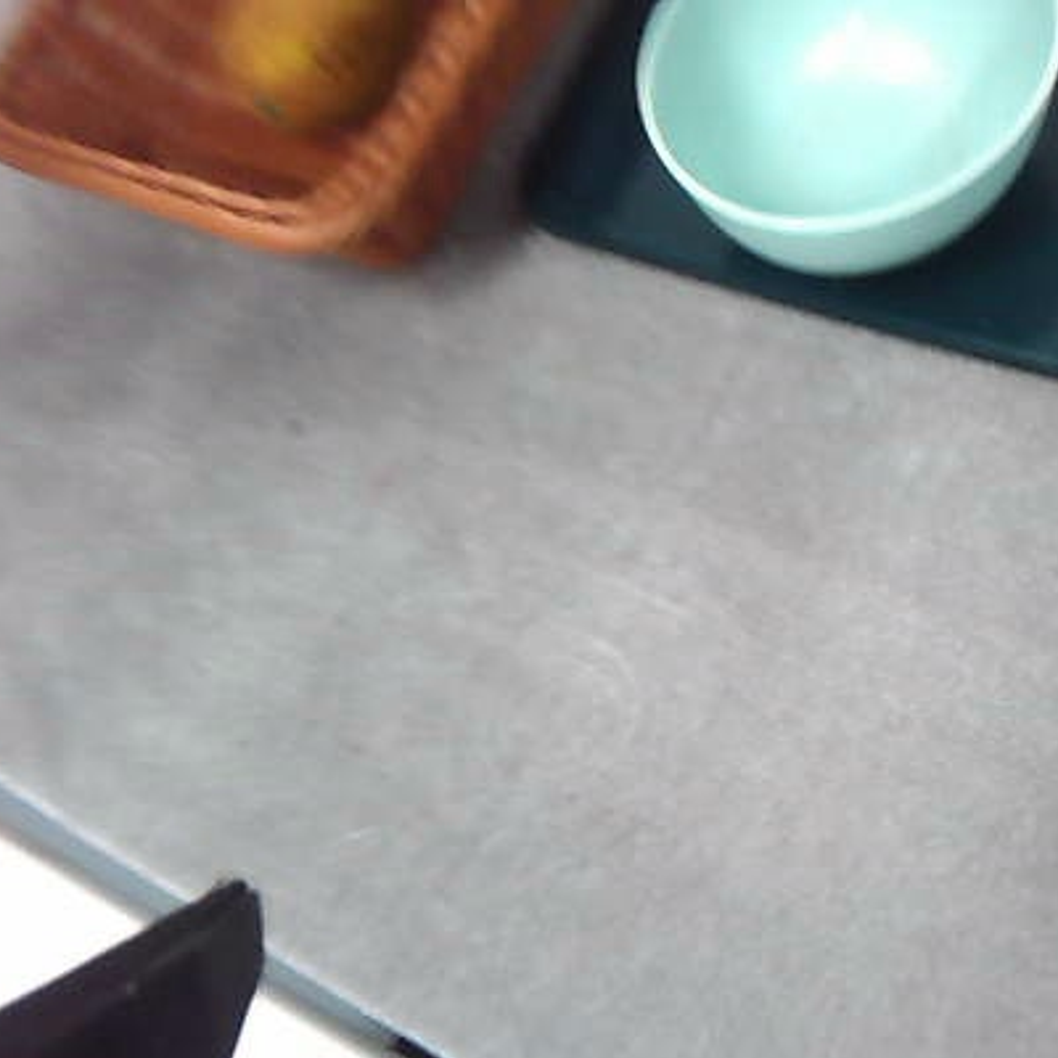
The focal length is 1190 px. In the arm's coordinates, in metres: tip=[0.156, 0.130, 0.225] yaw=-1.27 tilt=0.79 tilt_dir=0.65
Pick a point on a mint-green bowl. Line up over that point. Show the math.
Mint-green bowl: at (845, 133)
Where the gripper would land: (956, 1019)
Error right in the picture ≈ -0.014 m
Error up in the picture ≈ 0.273 m
Picture right, in the arm's axes = (cos(yaw), sin(yaw)) = (cos(-1.27), sin(-1.27)) = (0.296, -0.955)
Picture up, in the arm's axes = (-sin(yaw), cos(yaw)) = (0.955, 0.296)
Move = error right × picture right + error up × picture up = -0.014 × (0.296, -0.955) + 0.273 × (0.955, 0.296) = (0.257, 0.094) m
Goal = tip + move = (0.156, 0.130) + (0.257, 0.094) = (0.413, 0.224) m
Distance to move = √(0.257² + 0.094²) = 0.274 m
Lined up before moving (within 0.02 m)? 0.274 ≥ 0.02, so no
